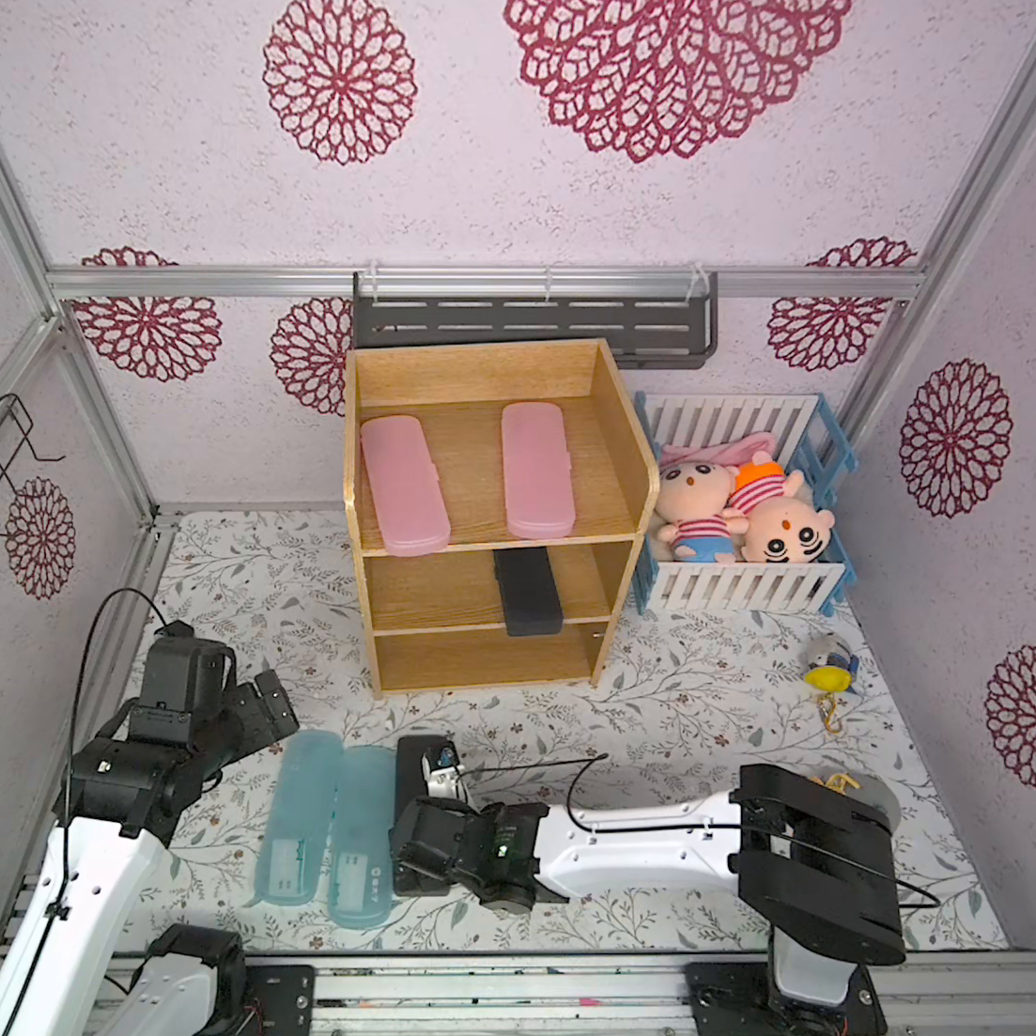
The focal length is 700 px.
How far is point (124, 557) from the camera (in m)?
1.230
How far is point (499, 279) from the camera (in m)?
0.937
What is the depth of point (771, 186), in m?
0.876
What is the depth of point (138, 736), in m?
0.549
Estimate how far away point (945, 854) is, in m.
0.861
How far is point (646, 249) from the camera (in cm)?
94.6
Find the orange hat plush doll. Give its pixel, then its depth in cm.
(771, 519), 104.4 cm
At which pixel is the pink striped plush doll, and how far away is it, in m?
(694, 480), 1.049 m
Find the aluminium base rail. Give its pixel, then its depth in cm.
(550, 1002), 77.0 cm
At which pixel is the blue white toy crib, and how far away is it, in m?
(755, 505), 1.065 m
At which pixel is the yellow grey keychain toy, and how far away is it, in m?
(832, 675), 0.970 m
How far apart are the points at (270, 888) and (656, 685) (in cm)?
58.5
